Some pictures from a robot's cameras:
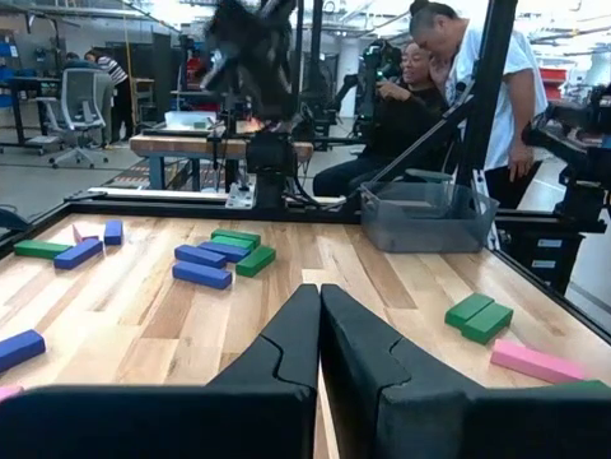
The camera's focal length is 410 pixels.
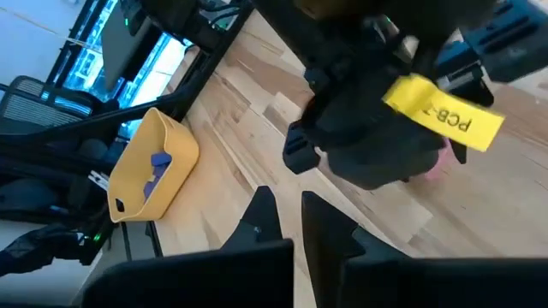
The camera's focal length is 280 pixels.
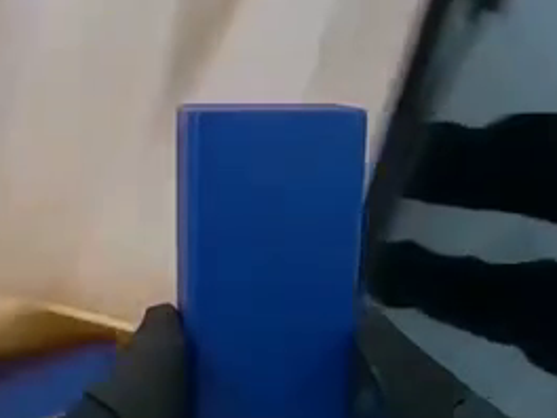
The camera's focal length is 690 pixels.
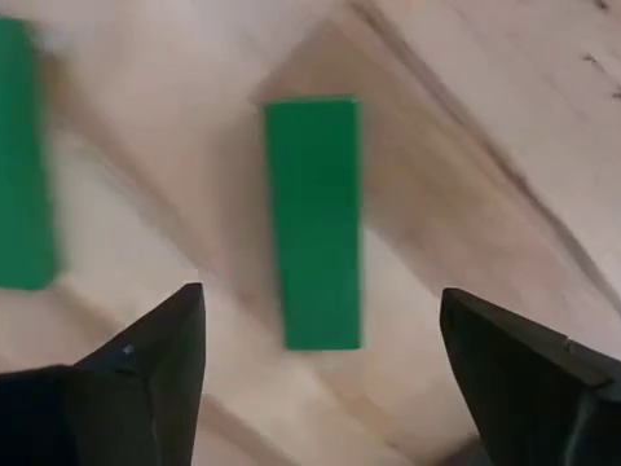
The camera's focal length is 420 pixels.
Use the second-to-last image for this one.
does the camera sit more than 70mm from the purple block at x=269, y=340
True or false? True
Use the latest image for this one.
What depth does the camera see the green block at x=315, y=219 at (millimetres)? It's roughly 125mm from the lens.
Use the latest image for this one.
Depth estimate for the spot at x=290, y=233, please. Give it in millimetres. The camera is 127mm from the spot at x=290, y=233.
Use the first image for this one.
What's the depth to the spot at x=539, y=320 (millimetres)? It's about 488mm away.
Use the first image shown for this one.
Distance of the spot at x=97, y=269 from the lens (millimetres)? Maybe 530mm.
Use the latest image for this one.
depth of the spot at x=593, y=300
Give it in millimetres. 139mm.
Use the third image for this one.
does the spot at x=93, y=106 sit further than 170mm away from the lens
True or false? True
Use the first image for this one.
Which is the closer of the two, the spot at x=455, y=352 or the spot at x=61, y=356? The spot at x=61, y=356 is the nearer one.
